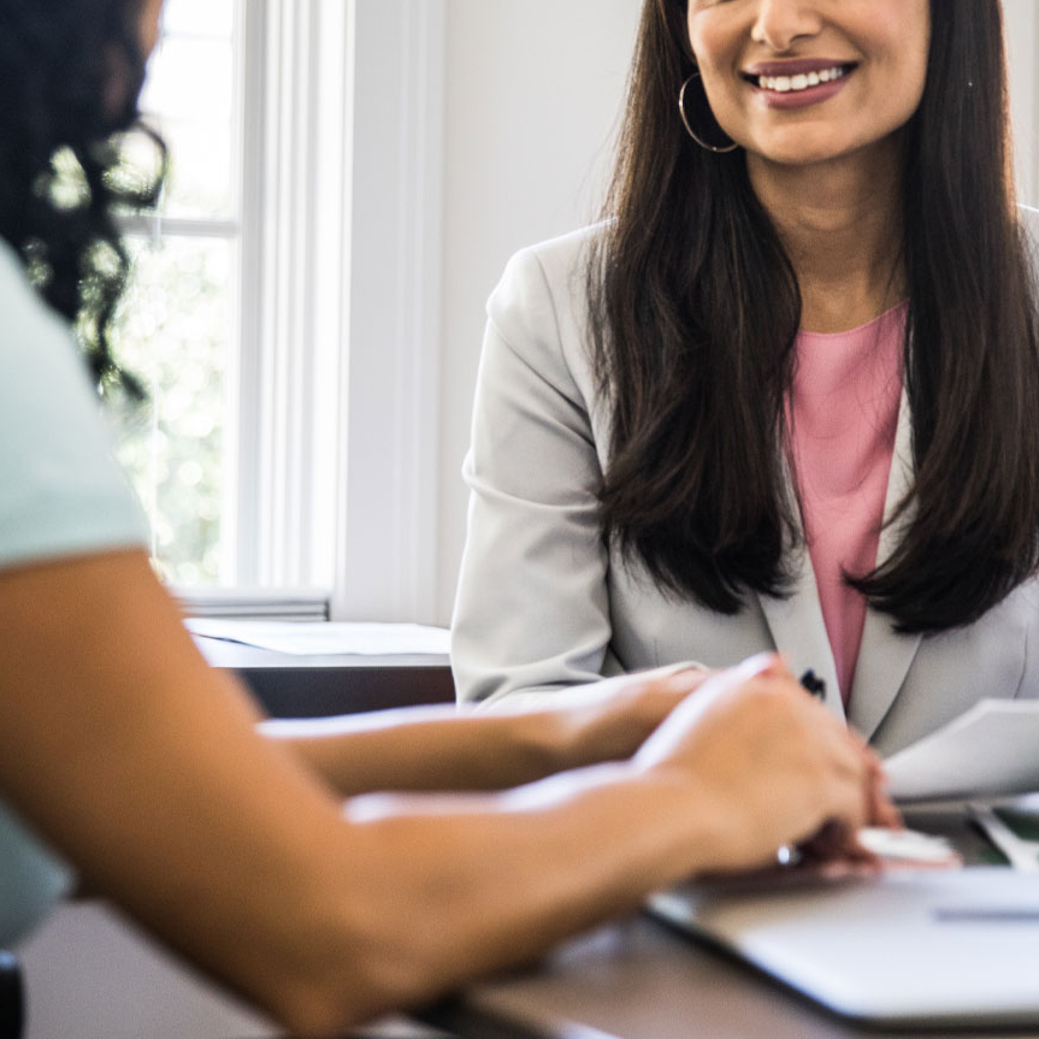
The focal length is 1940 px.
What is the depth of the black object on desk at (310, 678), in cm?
189.0
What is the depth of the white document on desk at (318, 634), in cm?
213.1
